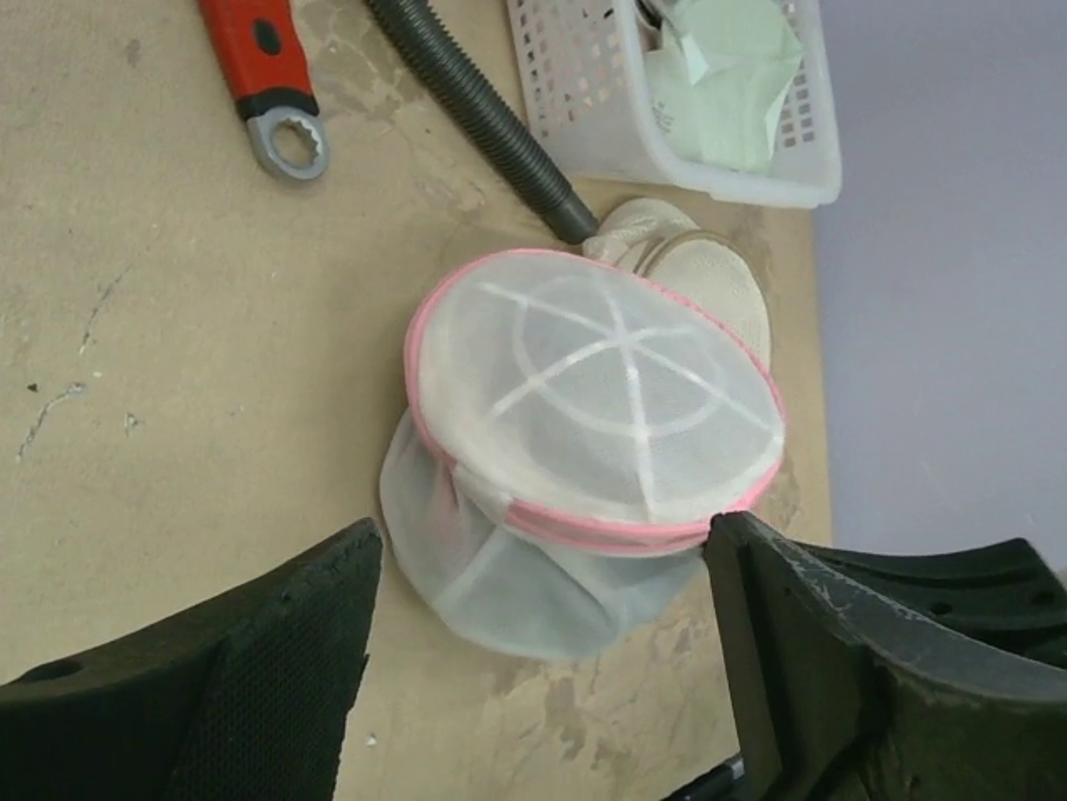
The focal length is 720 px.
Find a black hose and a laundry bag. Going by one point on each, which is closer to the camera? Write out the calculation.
Black hose: at (444, 67), depth ~ 35.3 cm
Laundry bag: at (591, 433), depth ~ 26.0 cm
Depths: 26.0 < 35.3
Answer: laundry bag
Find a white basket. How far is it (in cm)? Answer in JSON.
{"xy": [596, 129], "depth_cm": 36.6}
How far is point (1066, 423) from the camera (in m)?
0.618
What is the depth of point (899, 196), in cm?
71.9
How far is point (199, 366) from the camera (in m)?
0.269
